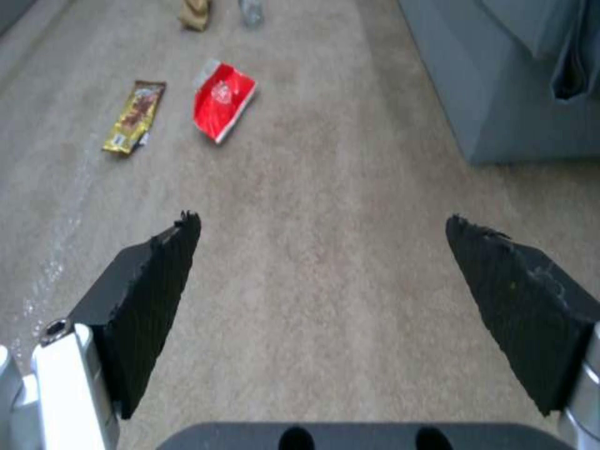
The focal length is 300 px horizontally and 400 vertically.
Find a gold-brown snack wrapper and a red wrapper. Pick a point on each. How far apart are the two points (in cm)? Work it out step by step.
Gold-brown snack wrapper: at (138, 113), depth ≈ 65.6 cm
Red wrapper: at (225, 89), depth ≈ 62.6 cm
Offset across the image ≈ 20.0 cm
Depth offset = 65.6 − 62.6 = 3.0 cm
Total distance = √(offset across the image² + depth offset²) = √(20.0² + 3.0²) = 20.2 cm
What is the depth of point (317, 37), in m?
0.785
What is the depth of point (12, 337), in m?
0.428
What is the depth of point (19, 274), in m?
0.482
